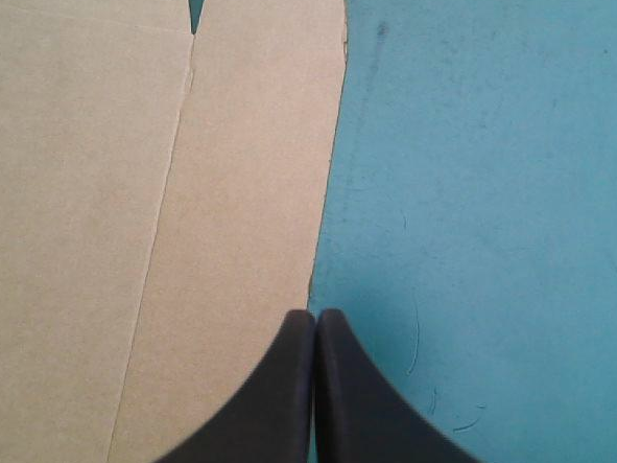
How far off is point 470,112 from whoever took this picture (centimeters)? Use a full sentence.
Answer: The distance from the camera to point 470,112 comes out to 31.1 centimetres.
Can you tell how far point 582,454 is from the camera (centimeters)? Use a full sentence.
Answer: Along the camera's viewing axis, point 582,454 is 28.2 centimetres out.
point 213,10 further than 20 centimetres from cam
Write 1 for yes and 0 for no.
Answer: 1
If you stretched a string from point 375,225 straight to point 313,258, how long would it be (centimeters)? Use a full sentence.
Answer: distance from point 375,225 to point 313,258 is roughly 4.2 centimetres
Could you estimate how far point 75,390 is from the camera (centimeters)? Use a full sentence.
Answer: The camera sees point 75,390 at a depth of 30.5 centimetres.
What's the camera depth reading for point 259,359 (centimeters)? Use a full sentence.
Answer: Point 259,359 sits 30.0 centimetres from the camera.
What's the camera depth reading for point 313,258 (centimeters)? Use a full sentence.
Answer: Relative to the camera, point 313,258 sits at a depth of 30.6 centimetres.
